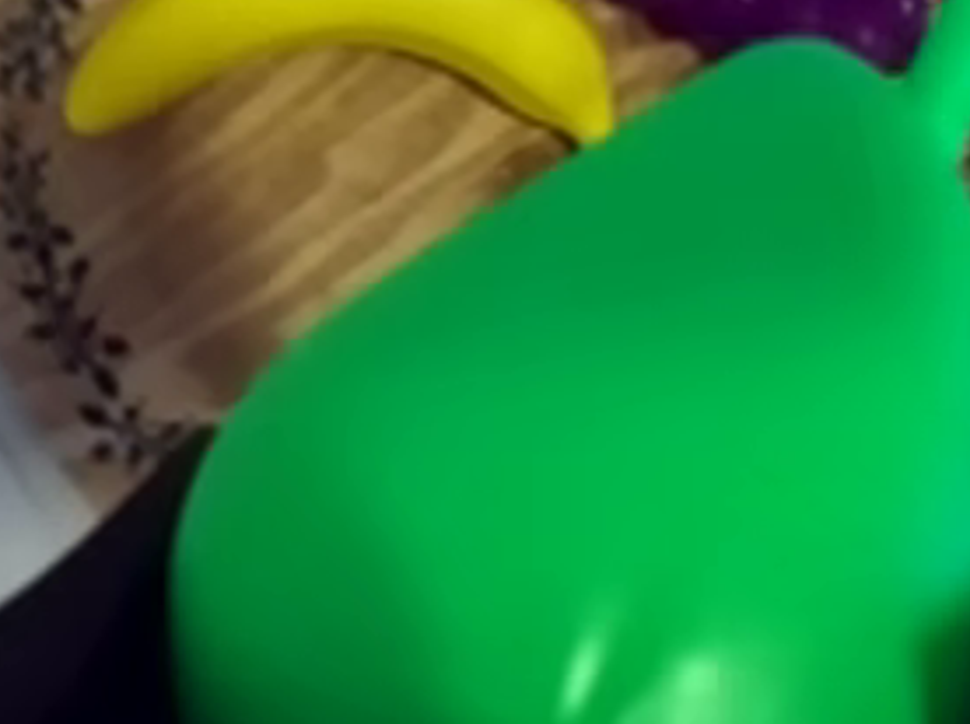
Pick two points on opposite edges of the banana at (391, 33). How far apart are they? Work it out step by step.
Actual size ≈ 14.0 cm
Endpoints: (104, 29), (594, 36)
Apparent size = √((594 - 104)² + (36 - 29)²) = 490 px
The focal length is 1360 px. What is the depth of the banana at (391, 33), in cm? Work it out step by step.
Distance = focal length · actual size / apparent size = 1360 · 14.0 / 490 = 38.9 cm
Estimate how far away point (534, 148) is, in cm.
41.5
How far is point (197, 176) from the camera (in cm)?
38.9
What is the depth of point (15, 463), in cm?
37.9
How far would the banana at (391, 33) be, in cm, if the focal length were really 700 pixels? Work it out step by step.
Distance = focal length · actual size / apparent size = 700 · 14.0 / 490 = 20.0 cm
